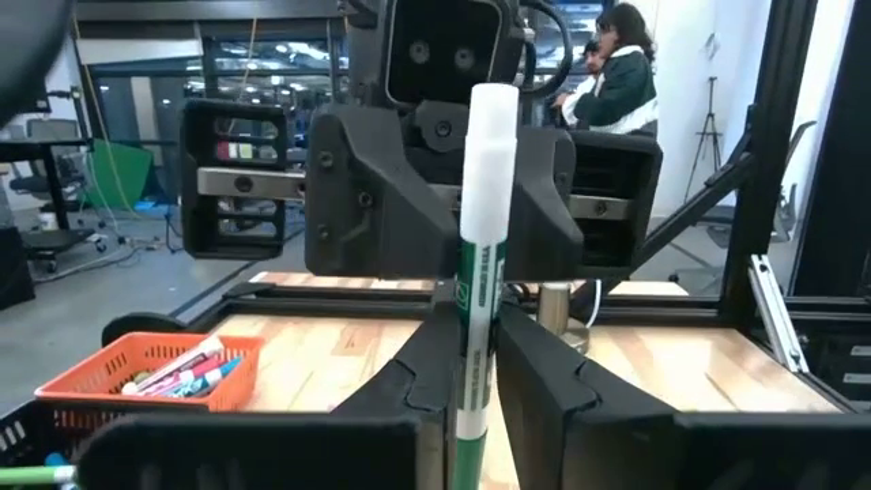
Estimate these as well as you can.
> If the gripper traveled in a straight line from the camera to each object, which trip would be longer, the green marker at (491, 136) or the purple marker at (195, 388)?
the purple marker
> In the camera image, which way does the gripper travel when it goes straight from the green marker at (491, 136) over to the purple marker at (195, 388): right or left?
left
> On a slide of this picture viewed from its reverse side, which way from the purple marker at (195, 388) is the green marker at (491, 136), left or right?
left
